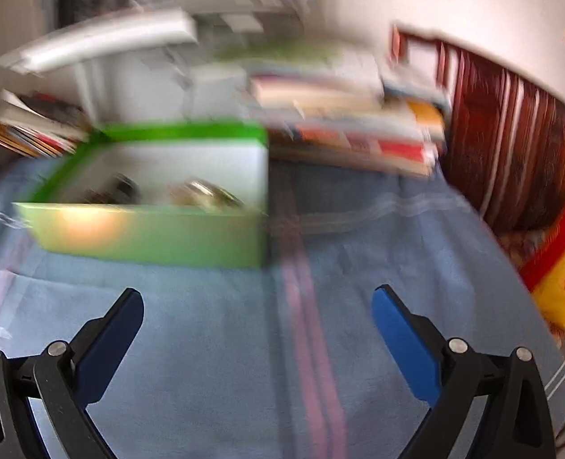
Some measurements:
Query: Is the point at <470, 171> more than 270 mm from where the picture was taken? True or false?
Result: true
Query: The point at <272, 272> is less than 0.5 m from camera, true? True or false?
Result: true
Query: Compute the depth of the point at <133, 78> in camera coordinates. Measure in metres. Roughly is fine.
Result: approximately 0.48 m
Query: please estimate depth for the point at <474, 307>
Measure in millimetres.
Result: approximately 232 mm
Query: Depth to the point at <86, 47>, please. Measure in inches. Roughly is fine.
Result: approximately 8 in
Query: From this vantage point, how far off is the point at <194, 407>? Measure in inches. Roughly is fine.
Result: approximately 6 in
